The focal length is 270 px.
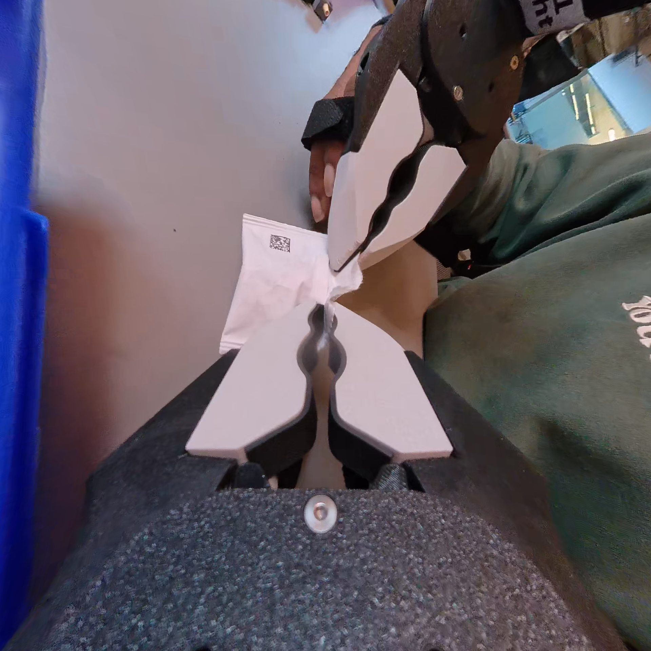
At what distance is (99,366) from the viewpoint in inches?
3.62

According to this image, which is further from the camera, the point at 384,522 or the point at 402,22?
the point at 402,22

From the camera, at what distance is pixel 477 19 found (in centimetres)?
12.8

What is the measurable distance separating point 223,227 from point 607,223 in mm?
336

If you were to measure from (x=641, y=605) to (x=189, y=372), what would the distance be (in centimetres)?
26.4

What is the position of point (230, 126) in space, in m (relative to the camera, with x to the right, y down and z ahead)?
(-0.056, -0.117, 0.161)

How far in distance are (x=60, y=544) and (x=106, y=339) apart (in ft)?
0.194

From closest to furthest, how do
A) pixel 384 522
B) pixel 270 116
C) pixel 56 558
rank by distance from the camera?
pixel 384 522, pixel 56 558, pixel 270 116

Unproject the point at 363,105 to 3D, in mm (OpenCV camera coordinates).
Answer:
(17, -98, 122)

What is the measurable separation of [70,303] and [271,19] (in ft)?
0.910

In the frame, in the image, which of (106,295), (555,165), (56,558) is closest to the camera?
(56,558)

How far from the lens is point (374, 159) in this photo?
132 mm

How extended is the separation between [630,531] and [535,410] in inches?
2.89

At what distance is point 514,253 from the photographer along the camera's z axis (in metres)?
0.344

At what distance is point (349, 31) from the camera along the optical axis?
339 mm

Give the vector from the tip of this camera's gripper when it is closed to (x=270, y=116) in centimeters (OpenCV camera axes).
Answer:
(-3.7, -13.5, 4.6)

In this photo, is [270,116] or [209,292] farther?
[270,116]

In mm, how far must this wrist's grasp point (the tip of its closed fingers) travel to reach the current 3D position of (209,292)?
56

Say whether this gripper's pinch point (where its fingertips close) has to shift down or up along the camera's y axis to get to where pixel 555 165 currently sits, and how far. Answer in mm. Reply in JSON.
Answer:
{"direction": "up", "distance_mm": 174}

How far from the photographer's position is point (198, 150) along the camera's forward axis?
0.141 m

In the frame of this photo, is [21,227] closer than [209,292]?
Yes

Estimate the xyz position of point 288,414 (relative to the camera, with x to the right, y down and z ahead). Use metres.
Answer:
(-0.010, 0.023, 0.071)

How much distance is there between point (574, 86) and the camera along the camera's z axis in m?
4.508

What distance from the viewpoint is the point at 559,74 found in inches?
31.17

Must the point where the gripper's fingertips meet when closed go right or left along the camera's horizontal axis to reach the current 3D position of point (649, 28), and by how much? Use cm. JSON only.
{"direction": "right", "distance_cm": 461.3}

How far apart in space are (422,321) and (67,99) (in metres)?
0.275

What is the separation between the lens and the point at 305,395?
0.077m
